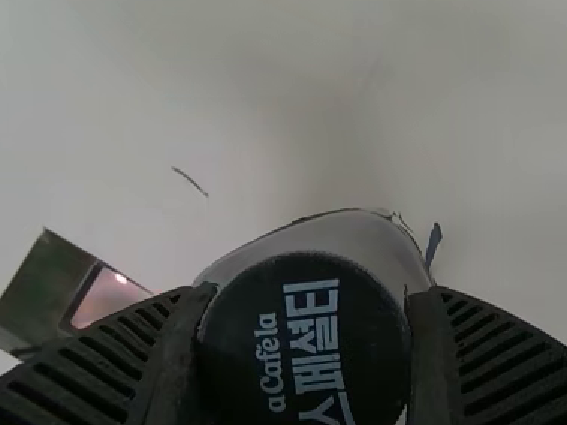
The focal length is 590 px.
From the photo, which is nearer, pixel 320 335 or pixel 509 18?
pixel 320 335

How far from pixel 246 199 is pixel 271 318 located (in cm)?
19.3

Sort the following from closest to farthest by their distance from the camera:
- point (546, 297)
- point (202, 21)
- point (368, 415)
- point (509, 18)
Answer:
1. point (368, 415)
2. point (546, 297)
3. point (509, 18)
4. point (202, 21)

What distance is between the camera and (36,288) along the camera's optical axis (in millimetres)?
295

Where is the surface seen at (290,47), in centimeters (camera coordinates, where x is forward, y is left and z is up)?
(30.2, -0.5, 8.2)

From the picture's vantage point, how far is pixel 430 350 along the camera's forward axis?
9.2cm

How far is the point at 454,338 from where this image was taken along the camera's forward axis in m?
0.10

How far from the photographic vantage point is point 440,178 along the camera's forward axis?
0.912 ft

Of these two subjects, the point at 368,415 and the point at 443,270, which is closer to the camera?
the point at 368,415

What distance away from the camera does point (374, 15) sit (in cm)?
30.0

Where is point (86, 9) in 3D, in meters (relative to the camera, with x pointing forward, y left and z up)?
(0.322, 0.099, 0.103)

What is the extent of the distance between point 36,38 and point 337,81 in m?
0.16

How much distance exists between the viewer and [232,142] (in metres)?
0.30

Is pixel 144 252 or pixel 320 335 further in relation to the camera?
pixel 144 252

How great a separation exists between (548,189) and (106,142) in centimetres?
21.6

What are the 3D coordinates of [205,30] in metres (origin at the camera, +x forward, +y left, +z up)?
(0.311, 0.038, 0.091)

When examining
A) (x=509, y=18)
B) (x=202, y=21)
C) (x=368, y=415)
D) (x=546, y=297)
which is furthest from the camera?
(x=202, y=21)

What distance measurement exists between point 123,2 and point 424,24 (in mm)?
153

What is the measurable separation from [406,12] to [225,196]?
129mm

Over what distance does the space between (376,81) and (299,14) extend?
2.07 inches

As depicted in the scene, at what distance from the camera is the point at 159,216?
0.29 m

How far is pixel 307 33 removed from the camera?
303 millimetres

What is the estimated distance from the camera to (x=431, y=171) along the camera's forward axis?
27.9 centimetres
